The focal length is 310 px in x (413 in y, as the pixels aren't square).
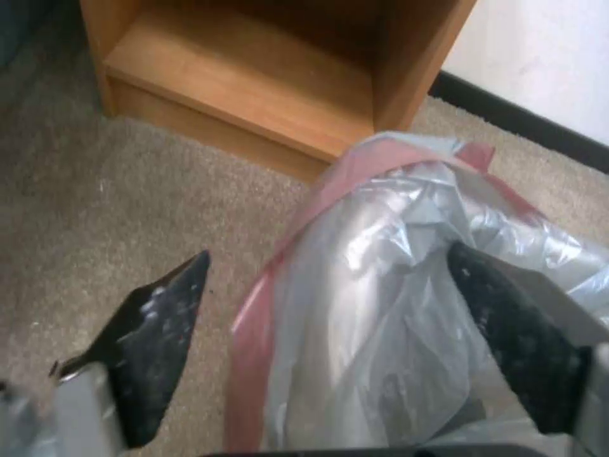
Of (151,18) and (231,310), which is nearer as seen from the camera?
(231,310)

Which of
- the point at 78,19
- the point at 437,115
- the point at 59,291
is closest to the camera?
the point at 59,291

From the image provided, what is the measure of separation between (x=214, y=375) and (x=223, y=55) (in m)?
0.337

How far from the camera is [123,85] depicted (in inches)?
15.95

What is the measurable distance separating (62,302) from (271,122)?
0.289m

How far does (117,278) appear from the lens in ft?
1.135

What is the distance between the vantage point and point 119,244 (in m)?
0.361

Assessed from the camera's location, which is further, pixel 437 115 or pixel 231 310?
pixel 437 115

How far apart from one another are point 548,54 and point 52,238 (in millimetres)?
908

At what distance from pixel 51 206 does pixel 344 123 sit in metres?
0.389

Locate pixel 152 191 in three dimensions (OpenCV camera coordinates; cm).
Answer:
(-19.7, -4.1, 40.0)

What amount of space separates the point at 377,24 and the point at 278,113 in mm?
257

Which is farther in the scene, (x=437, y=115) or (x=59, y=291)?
(x=437, y=115)

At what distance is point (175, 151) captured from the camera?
43.4cm

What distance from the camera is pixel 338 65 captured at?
525 millimetres

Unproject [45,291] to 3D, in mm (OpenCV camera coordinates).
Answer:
(-270, 46, 319)

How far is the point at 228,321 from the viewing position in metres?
0.366

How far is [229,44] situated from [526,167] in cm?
66.2

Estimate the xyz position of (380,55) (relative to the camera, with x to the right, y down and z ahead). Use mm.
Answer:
(127, -220, 508)

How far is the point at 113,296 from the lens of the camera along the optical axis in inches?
13.30

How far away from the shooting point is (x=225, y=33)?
0.477m

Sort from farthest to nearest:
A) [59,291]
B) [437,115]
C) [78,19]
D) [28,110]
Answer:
1. [437,115]
2. [78,19]
3. [28,110]
4. [59,291]

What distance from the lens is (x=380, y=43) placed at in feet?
1.689
